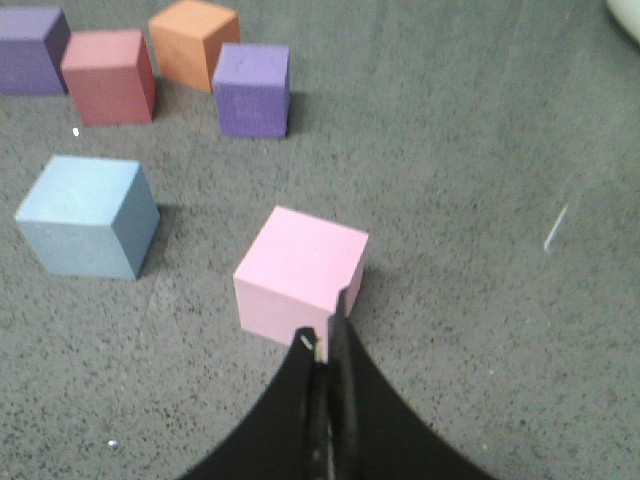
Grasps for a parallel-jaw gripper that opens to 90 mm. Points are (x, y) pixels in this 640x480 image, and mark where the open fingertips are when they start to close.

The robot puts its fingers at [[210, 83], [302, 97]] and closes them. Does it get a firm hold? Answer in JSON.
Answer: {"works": true}

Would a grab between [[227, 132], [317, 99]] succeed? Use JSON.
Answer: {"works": false, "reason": "slips"}

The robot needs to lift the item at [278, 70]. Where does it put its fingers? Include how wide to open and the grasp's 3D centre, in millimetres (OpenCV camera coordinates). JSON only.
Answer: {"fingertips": [[209, 93], [299, 96]], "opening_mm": 80, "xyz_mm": [-55, -119, 440]}

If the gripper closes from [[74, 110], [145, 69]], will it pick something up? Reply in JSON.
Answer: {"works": false, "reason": "finger_hits_object"}

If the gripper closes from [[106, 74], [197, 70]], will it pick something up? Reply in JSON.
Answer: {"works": false, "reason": "finger_hits_object"}

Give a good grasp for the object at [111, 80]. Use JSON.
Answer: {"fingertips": [[62, 96], [155, 61]]}

